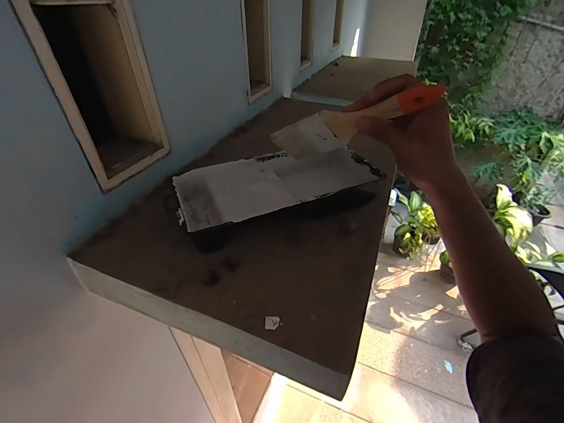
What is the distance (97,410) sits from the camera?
1.931 ft

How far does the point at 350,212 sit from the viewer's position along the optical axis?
0.451 meters

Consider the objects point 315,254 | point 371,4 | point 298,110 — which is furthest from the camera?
point 371,4

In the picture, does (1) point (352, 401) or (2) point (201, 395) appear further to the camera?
(1) point (352, 401)

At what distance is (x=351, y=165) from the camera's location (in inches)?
20.27

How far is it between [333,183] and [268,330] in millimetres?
301

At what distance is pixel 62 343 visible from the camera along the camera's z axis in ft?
1.391

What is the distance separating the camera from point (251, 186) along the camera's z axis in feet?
1.524

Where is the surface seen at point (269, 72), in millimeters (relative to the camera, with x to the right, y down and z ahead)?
(-38, -417, 842)

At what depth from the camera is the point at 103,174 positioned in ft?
1.374

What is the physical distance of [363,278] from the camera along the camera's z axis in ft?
1.189

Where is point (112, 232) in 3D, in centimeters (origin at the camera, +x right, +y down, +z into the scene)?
(-25.9, 3.3, 42.7)

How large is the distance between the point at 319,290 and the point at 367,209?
0.176 m

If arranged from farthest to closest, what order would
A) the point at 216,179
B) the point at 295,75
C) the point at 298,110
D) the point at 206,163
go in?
the point at 295,75
the point at 298,110
the point at 206,163
the point at 216,179

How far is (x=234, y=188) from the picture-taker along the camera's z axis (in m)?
0.451

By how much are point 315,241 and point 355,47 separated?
6.219 ft

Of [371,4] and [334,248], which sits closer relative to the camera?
[334,248]

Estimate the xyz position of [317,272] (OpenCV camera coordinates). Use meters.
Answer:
(0.046, 0.079, 0.367)

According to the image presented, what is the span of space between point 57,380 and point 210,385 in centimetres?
63.9

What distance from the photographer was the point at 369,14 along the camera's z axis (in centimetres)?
191.2

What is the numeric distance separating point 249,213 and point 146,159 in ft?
0.734

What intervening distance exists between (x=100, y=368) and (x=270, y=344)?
0.432m

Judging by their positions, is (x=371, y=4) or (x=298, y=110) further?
(x=371, y=4)
